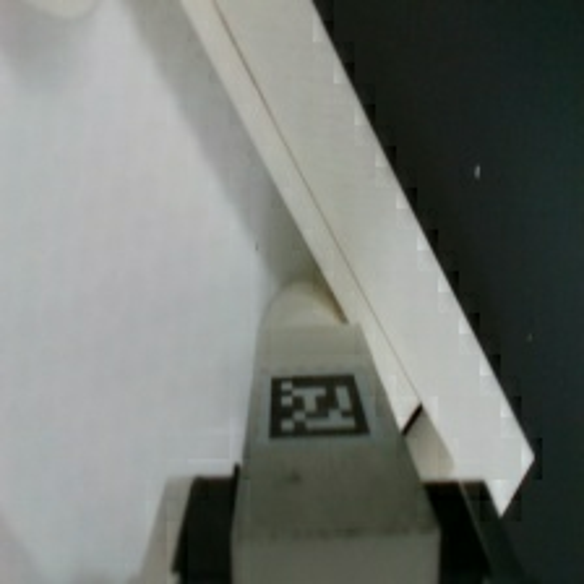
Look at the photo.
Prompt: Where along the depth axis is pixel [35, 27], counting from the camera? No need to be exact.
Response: 14 cm.

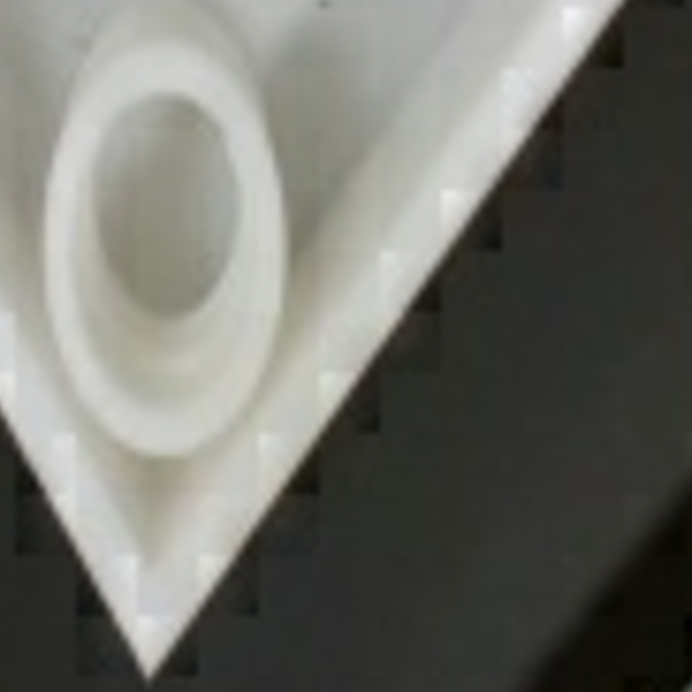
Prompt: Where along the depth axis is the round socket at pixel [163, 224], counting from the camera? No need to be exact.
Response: 18 cm.

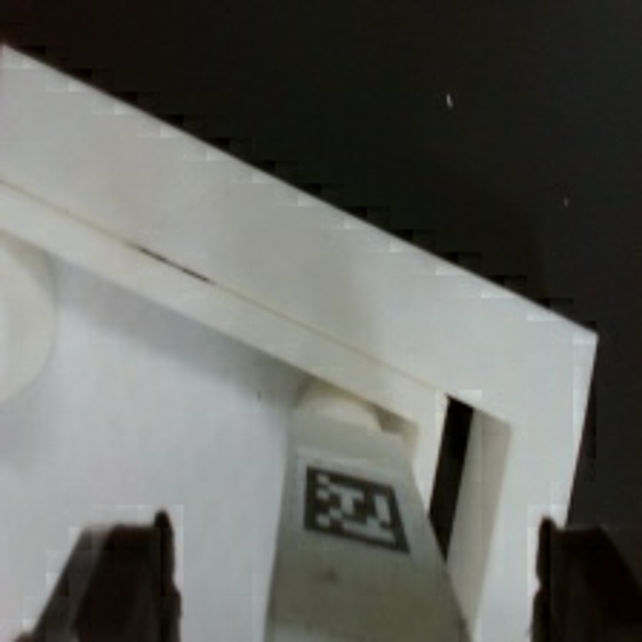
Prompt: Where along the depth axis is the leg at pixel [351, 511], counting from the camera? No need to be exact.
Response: 9 cm.

